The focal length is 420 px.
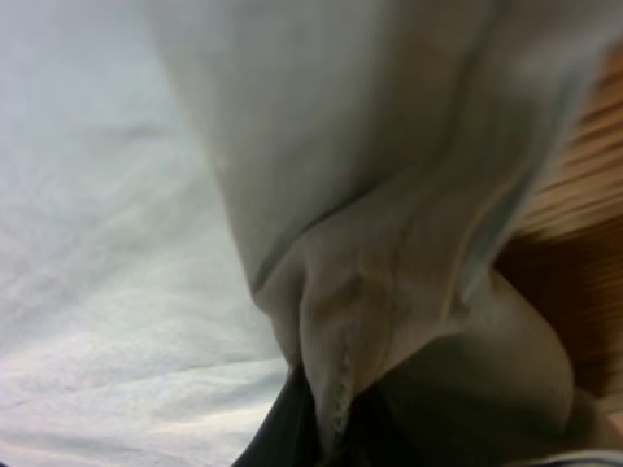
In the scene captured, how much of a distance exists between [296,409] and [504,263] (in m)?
0.071

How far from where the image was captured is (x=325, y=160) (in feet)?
0.334

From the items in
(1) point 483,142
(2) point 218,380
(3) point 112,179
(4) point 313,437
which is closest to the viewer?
(4) point 313,437

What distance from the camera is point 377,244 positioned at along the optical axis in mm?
99

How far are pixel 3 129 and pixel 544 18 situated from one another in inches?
5.07

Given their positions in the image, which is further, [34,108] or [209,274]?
[209,274]

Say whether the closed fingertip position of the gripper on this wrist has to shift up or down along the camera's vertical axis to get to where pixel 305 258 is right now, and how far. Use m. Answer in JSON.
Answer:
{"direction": "up", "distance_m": 0.028}

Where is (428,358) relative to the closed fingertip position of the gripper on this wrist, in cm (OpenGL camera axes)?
(2.6, 0.3, -1.1)

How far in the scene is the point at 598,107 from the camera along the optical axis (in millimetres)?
82

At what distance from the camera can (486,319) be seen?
0.108m

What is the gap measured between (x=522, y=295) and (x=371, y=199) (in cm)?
5.3

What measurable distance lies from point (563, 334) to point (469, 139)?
0.236 feet

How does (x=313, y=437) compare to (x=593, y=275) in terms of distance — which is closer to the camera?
(x=313, y=437)

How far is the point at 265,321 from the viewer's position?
139 millimetres

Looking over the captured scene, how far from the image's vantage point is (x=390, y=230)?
100 mm

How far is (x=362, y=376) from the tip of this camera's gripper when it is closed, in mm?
15

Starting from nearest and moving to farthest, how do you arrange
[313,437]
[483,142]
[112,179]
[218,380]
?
[313,437]
[483,142]
[112,179]
[218,380]

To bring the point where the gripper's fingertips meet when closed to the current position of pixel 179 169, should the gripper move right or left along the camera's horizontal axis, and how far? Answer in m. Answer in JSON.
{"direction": "left", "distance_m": 0.038}

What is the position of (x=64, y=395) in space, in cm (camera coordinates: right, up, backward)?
(-11.3, -7.4, -19.6)

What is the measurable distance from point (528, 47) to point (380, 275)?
0.180ft

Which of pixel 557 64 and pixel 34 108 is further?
pixel 34 108

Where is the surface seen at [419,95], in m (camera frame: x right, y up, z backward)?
(0.023, 0.030, -0.089)

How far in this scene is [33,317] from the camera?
6.43 inches

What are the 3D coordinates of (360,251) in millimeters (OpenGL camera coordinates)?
(12, -4, -99)

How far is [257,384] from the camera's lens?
16.2cm

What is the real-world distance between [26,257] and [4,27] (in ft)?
0.253

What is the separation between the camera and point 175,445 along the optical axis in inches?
8.21
